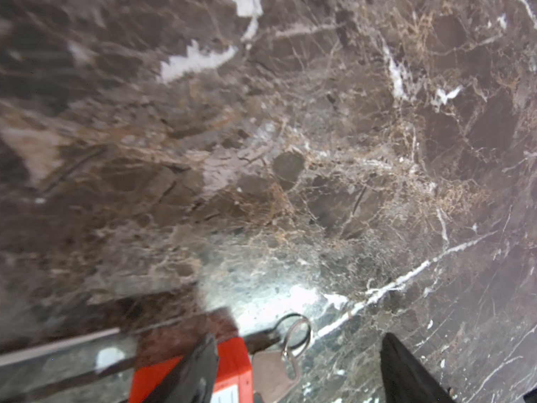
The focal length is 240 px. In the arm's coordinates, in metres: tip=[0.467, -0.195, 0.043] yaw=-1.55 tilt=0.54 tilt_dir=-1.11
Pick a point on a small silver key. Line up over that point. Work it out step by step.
Small silver key: at (273, 384)
Going straight down, the gripper lands at: (263, 302)
Error right in the picture ≈ 0.005 m
Error up in the picture ≈ -0.052 m
Picture right, in the arm's axes = (cos(yaw), sin(yaw)) = (cos(-1.55), sin(-1.55)) = (0.021, -1.000)
Picture up, in the arm's axes = (-sin(yaw), cos(yaw)) = (1.000, 0.021)
Move = error right × picture right + error up × picture up = 0.005 × (0.021, -1.000) + (-0.052) × (1.000, 0.021) = (-0.052, -0.006) m
New position = tip + move = (0.467, -0.195) + (-0.052, -0.006) = (0.415, -0.201) m
Distance to move = √((-0.052)² + (-0.006)²) = 0.052 m
Already lined up (within 0.02 m)? 0.052 ≥ 0.02, so no
